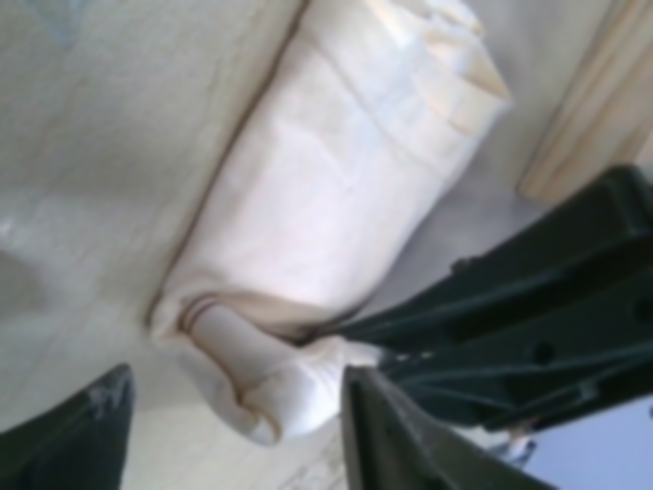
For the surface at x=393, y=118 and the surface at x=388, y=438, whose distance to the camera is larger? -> In terms of distance to the camera, between the surface at x=393, y=118 and the surface at x=388, y=438 the larger belongs to the surface at x=393, y=118.
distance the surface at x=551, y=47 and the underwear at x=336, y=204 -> In the real scene, the surface at x=551, y=47 and the underwear at x=336, y=204 are separated by 17.3 cm, point to point.
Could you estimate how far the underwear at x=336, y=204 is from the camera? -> In this image, the depth of the underwear at x=336, y=204 is roughly 19.7 cm.
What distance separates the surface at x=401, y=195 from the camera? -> Seen from the camera, the surface at x=401, y=195 lies at a depth of 21.9 cm.
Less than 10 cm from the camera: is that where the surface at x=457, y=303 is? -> No.
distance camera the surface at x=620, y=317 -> The camera depth at the surface at x=620, y=317 is 18.4 cm.
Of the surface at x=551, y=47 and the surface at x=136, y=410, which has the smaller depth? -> Of the surface at x=136, y=410 and the surface at x=551, y=47, the one nearer the lens is the surface at x=136, y=410.
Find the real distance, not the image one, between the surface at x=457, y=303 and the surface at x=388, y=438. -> The 3D distance between the surface at x=457, y=303 and the surface at x=388, y=438 comes to 10.9 cm.
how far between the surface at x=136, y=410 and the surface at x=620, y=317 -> The Euclidean distance from the surface at x=136, y=410 to the surface at x=620, y=317 measures 15.7 cm.
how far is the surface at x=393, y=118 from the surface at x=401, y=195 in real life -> In the real scene, the surface at x=401, y=195 and the surface at x=393, y=118 are separated by 3.3 cm, point to point.
